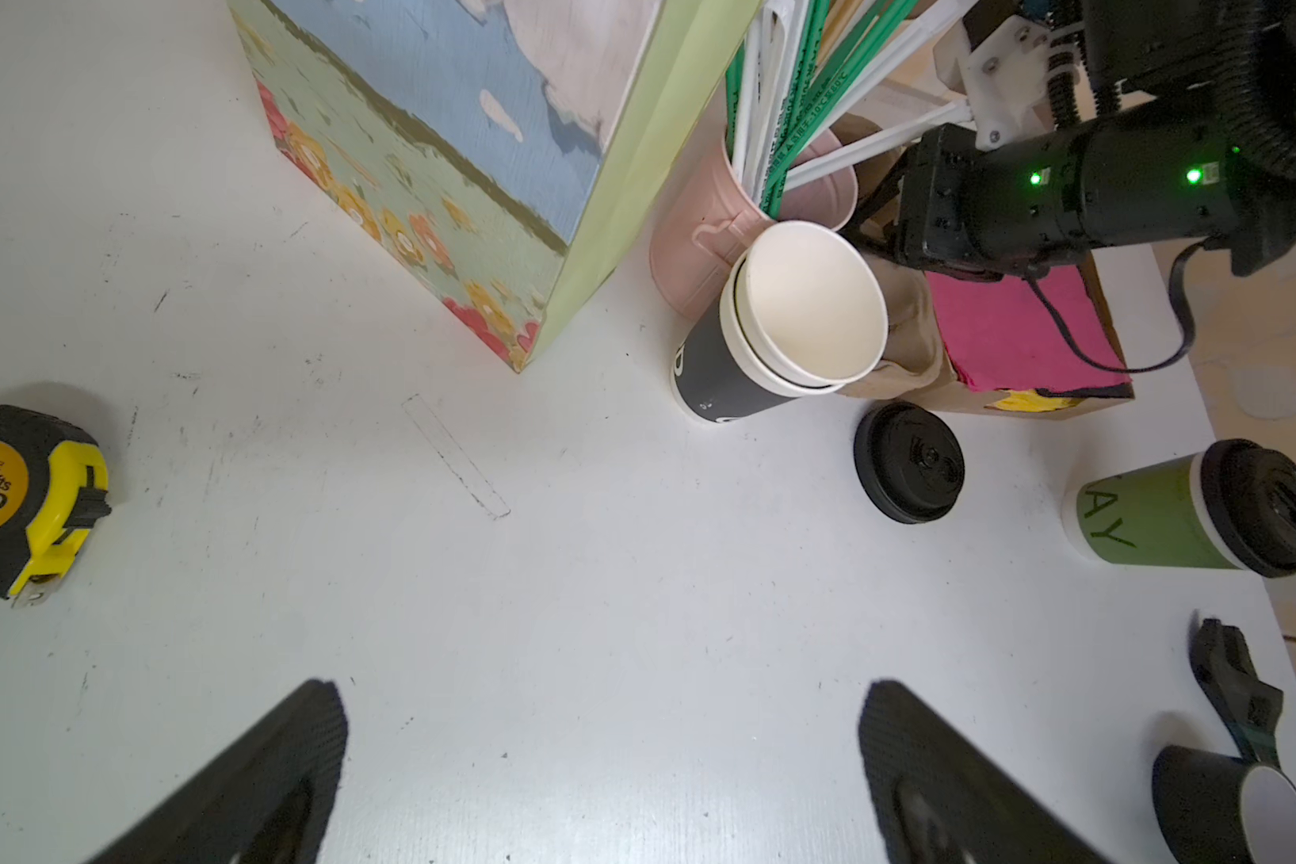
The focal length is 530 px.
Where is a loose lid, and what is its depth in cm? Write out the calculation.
Location: (909, 463)
Opposite edges: (858, 475), (961, 449)
Apparent size = sqrt((961 - 858)^2 + (475 - 449)^2) = 106 px
Physical size ≈ 8.7 cm
Depth = focal length * physical size / apparent size = 530 * 8.7 / 106 = 43.5 cm
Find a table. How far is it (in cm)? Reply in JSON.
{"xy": [505, 594], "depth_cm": 31.3}
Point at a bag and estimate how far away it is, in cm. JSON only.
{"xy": [473, 100], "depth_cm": 19.6}
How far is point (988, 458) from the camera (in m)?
0.46
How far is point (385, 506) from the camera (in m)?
0.31
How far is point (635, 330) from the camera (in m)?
0.39
